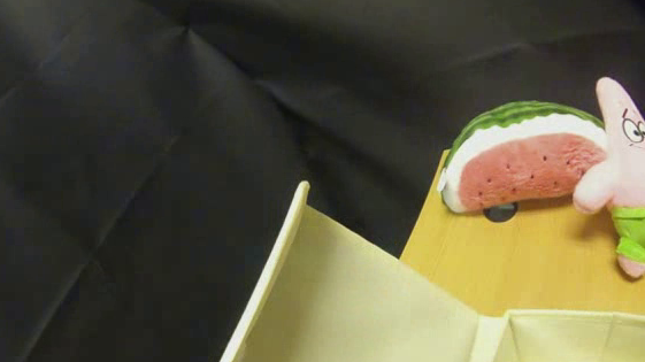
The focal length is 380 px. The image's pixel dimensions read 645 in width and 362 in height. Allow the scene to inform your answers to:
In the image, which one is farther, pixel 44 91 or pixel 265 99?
pixel 265 99

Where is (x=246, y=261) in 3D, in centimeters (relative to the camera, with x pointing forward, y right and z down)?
(80.2, -16.5, 20.3)

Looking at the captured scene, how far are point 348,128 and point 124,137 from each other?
49.7 centimetres

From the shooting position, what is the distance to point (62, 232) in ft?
1.84

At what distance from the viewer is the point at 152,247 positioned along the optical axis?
2.195 ft

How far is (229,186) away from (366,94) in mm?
378

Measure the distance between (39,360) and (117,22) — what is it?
0.87 metres

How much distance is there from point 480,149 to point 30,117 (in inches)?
30.35

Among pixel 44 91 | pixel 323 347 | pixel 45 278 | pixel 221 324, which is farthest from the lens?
pixel 221 324

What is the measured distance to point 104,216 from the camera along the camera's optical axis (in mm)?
620

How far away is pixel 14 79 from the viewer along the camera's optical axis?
1.822ft

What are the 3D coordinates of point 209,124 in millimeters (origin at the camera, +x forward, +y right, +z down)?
(812, -239, -149)

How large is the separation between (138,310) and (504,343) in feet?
2.12

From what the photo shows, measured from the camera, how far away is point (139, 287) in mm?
633

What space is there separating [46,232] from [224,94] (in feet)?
1.73

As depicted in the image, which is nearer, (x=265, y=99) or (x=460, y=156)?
(x=460, y=156)

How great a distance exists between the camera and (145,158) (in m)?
0.70

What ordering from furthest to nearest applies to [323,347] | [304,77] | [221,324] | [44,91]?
[304,77]
[221,324]
[44,91]
[323,347]

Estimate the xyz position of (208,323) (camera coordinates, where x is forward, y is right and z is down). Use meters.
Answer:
(0.712, -0.230, 0.343)

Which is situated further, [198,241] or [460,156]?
[198,241]

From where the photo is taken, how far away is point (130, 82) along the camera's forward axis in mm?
715

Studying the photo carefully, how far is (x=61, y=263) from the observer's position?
1.789ft

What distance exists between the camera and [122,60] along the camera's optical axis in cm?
71.4
